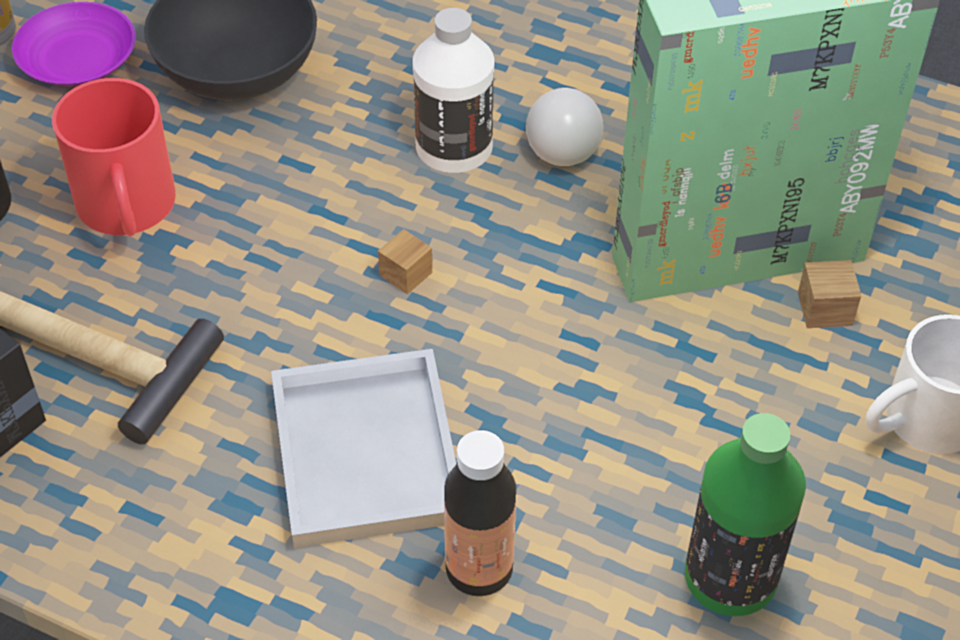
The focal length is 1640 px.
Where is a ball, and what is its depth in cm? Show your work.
Pixel: (564, 127)
Edges: (564, 88), (564, 165)
Apparent size = 165 - 88 = 77 px
Physical size ≈ 6.5 cm
Depth = focal length * physical size / apparent size = 1640 * 6.5 / 77 = 138.4 cm
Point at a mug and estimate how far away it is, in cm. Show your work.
Pixel: (121, 174)
Edges: (96, 80), (137, 232)
Apparent size = sqrt((137 - 96)^2 + (232 - 80)^2) = 157 px
Physical size ≈ 13.0 cm
Depth = focal length * physical size / apparent size = 1640 * 13.0 / 157 = 135.8 cm
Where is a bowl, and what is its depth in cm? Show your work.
Pixel: (73, 43)
Edges: (12, 44), (133, 44)
Apparent size = 133 - 12 = 121 px
Physical size ≈ 10.9 cm
Depth = focal length * physical size / apparent size = 1640 * 10.9 / 121 = 147.7 cm
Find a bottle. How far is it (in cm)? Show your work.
Pixel: (479, 517)
Edges: (444, 513), (515, 513)
Apparent size = 515 - 444 = 71 px
Physical size ≈ 4.8 cm
Depth = focal length * physical size / apparent size = 1640 * 4.8 / 71 = 110.9 cm
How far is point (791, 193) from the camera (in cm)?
127.8
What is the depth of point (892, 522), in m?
1.210
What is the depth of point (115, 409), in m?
1.270
